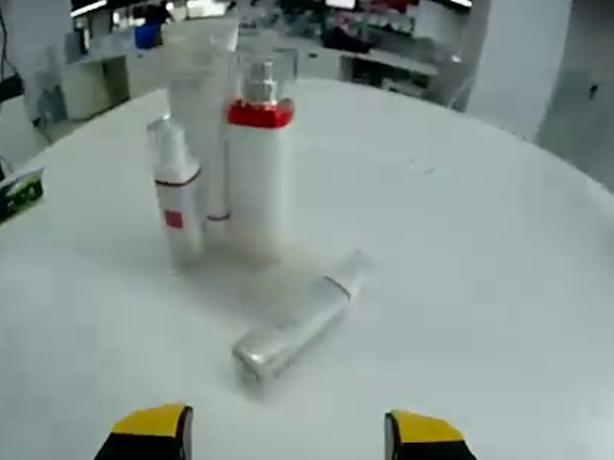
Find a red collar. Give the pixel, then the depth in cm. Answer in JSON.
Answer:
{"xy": [260, 116], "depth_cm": 17.9}

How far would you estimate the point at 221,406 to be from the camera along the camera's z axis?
0.16 meters

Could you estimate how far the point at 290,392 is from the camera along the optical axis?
17.3cm

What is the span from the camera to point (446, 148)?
55.5cm

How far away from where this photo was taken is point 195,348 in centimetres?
18.8

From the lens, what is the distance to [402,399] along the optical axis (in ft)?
0.57

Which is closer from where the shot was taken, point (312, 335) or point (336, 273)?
point (312, 335)

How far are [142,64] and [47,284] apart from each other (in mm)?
2750

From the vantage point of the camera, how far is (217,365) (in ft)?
0.59

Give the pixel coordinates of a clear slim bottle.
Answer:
(298, 323)

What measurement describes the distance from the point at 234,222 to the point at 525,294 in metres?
0.30

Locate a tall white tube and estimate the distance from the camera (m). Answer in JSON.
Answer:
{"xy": [198, 110], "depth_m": 0.186}

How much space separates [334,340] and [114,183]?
13.17 inches

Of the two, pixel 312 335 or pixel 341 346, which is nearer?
pixel 312 335

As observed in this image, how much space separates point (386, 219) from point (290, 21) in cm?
495.9

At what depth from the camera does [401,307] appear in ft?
0.78

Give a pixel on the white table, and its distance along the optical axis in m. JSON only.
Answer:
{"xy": [496, 270], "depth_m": 0.288}

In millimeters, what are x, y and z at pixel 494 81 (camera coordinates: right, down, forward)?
(1578, -1300, 2034)

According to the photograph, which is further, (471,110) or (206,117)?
(471,110)

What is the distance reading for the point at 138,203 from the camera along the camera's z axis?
311mm

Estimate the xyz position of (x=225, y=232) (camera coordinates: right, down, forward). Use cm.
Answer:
(-6.6, 0.2, 24.9)
